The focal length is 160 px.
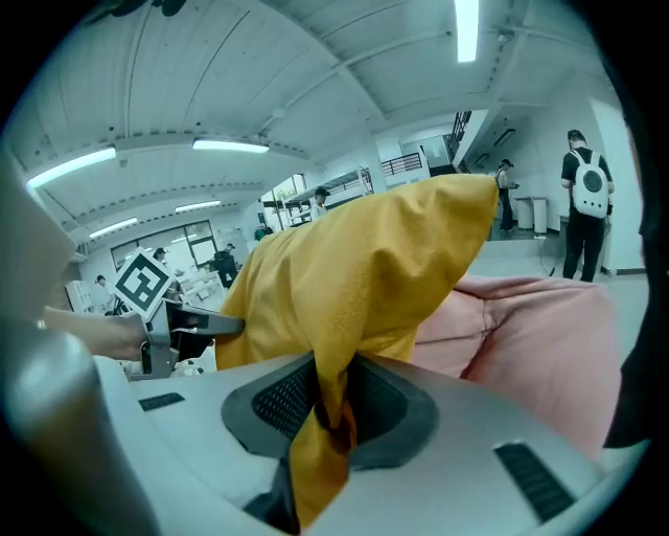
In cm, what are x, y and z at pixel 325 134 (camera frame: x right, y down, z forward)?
(-20.0, -275.6, 253.9)

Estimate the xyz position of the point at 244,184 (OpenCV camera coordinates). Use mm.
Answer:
(-2557, -2481, 3717)

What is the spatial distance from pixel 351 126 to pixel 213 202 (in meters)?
3.812

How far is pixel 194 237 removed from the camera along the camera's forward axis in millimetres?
4245

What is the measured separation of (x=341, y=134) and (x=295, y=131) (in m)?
0.965

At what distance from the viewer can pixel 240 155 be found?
2.383m

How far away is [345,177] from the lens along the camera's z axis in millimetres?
2613

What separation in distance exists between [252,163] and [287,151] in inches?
34.46

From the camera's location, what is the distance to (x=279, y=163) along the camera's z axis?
3203mm

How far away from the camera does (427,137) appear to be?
5820 millimetres

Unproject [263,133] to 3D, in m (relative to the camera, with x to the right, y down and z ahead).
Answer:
(-1.203, -2.350, 2.002)

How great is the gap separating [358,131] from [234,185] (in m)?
3.359

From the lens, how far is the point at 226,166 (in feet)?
8.422

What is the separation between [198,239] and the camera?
4332 millimetres

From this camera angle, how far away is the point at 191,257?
13.360 ft

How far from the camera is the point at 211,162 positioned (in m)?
2.193
